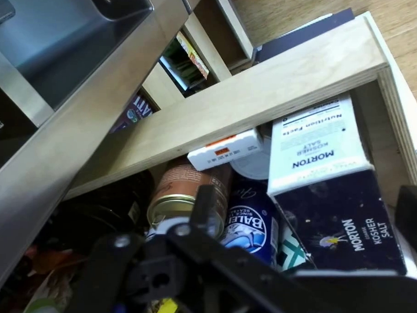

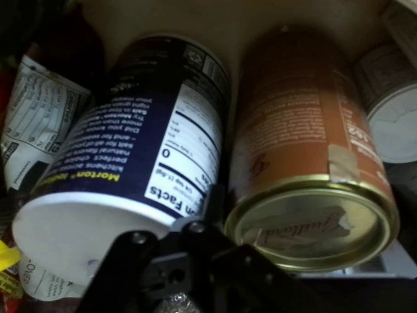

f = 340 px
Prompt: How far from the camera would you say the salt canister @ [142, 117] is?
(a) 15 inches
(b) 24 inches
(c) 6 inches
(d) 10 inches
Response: c

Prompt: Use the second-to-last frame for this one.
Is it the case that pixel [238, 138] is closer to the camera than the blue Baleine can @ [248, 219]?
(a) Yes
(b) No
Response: a

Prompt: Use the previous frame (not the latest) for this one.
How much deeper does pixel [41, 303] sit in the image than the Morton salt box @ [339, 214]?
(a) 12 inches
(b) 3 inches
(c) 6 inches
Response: a

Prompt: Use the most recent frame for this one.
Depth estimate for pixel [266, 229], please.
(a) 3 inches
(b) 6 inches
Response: b

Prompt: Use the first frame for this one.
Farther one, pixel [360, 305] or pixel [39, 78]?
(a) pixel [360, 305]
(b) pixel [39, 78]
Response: b

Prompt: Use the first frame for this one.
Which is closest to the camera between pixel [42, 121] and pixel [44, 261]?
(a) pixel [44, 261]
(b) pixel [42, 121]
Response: b

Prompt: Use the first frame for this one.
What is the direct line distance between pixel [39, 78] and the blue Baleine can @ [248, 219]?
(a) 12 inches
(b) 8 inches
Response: a

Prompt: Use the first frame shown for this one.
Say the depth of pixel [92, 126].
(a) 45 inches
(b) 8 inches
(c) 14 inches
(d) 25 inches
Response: c

